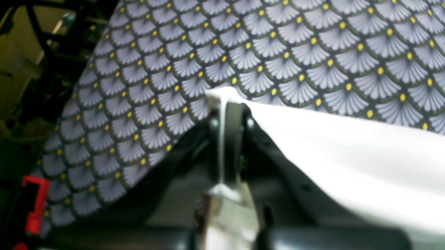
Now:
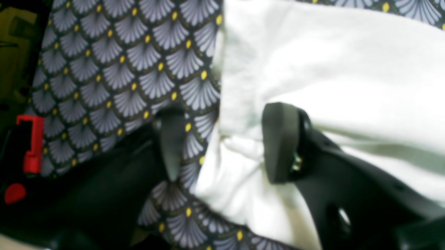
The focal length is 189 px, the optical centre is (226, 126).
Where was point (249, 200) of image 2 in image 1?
out of view
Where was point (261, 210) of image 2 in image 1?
out of view
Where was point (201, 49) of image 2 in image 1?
hidden
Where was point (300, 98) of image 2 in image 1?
hidden
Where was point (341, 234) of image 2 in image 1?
on the gripper
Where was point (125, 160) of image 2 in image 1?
on the gripper
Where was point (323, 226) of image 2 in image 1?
on the gripper
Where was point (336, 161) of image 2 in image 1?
on the gripper
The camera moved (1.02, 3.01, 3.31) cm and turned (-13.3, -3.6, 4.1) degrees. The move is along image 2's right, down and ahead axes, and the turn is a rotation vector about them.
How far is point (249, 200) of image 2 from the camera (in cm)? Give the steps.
Same point in image 1: out of view, so can't triangulate
Depth by eye ≈ 11.2 cm
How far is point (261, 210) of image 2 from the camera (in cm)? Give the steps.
Same point in image 1: out of view, so can't triangulate
Depth by eye ≈ 11.0 cm
